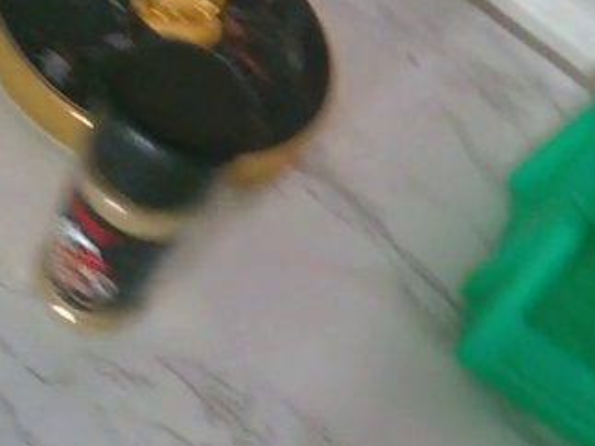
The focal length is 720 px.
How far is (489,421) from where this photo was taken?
12.16 inches

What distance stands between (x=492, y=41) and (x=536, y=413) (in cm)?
27.0

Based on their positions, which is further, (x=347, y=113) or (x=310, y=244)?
(x=347, y=113)

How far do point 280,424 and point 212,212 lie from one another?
92mm

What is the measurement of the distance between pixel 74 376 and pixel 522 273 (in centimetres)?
16.9

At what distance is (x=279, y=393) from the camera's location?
0.893ft

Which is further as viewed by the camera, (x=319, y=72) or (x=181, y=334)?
(x=319, y=72)

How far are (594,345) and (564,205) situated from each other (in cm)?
11.5

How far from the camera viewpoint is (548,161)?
379 mm

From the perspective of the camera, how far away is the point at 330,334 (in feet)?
0.974

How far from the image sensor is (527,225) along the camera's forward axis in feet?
1.059

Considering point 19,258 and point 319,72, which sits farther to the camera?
point 319,72

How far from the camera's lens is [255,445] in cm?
25.7

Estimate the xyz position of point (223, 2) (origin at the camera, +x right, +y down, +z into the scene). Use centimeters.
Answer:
(-3.2, -9.8, 34.1)

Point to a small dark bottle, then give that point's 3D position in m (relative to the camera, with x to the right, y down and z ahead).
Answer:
(129,211), at (-0.044, -0.003, 0.197)

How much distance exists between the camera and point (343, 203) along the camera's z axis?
0.340 meters

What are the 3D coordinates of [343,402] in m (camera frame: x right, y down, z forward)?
(0.018, 0.072, 0.282)

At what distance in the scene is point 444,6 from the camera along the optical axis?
46.8 cm
